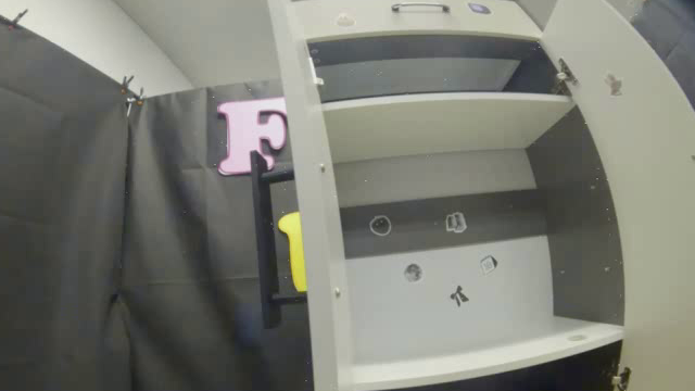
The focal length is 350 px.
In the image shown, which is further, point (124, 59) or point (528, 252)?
point (124, 59)

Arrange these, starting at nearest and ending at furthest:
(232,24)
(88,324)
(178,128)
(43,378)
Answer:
(43,378), (88,324), (178,128), (232,24)

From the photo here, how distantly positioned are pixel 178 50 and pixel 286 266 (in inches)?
100.10

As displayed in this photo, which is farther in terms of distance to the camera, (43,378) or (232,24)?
(232,24)

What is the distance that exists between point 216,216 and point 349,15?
2.542 ft

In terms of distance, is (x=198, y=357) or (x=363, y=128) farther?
(x=198, y=357)

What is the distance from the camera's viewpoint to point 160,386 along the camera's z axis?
0.792m

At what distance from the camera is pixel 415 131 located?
0.692m

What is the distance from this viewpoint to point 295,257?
98.0cm

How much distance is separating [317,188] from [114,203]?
1.041 m

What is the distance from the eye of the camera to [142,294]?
2.916 feet

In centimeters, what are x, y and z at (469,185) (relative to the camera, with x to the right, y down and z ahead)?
(29.6, -3.6, 80.3)

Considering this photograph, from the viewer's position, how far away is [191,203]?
1.041 metres

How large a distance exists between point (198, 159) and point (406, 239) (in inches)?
30.37

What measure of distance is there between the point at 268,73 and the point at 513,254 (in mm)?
2925

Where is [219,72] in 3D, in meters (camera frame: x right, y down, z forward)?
(-1.091, -1.347, 2.907)

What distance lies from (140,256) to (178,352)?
0.371m

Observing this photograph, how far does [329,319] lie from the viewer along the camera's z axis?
0.199 m

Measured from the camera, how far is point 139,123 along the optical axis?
1144 mm

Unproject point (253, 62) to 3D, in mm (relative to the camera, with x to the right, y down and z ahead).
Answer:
(-753, -1389, 2857)

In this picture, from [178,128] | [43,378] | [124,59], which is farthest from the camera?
[124,59]

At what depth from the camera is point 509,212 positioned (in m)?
0.783

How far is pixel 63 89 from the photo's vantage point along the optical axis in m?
0.821
